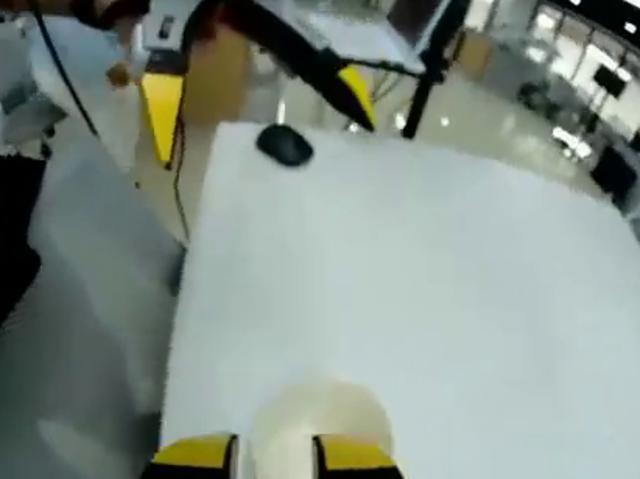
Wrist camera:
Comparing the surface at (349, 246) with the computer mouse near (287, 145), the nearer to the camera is the surface at (349, 246).
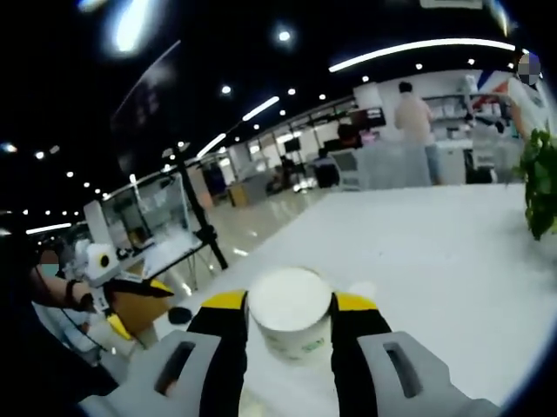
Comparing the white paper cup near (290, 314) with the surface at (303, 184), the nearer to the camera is the white paper cup near (290, 314).
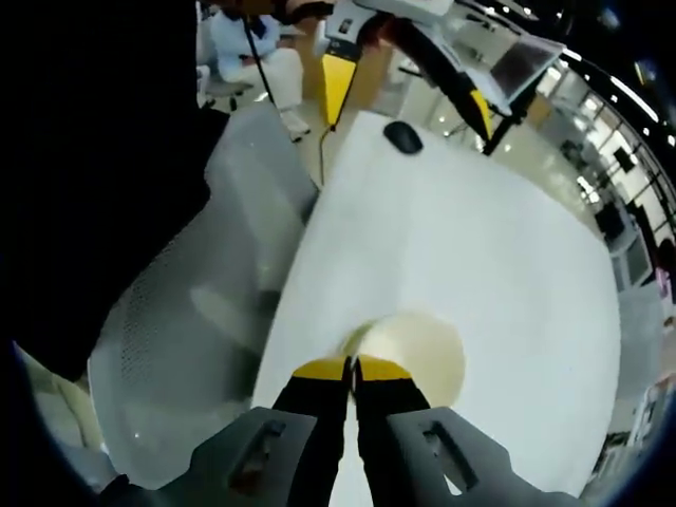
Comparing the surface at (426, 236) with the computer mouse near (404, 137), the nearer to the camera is the surface at (426, 236).
